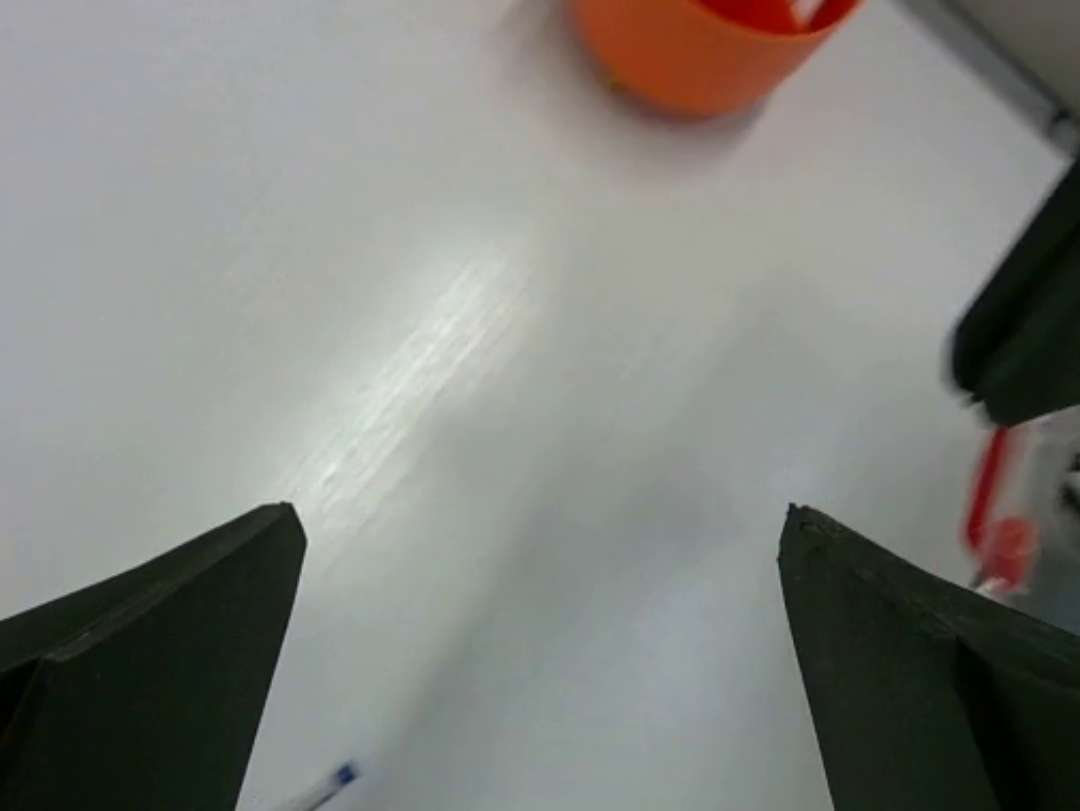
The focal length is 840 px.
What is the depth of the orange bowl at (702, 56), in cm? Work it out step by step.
Physical size ≈ 14.3 cm
Edge pixels: (574, 10), (854, 10)
Apparent size = 854 − 574 = 280 px
Depth = focal length × physical size ÷ apparent size = 840 × 14.3 ÷ 280 = 42.9 cm
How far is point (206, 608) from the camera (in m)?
0.113
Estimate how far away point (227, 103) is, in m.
0.401
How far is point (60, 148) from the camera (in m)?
0.373
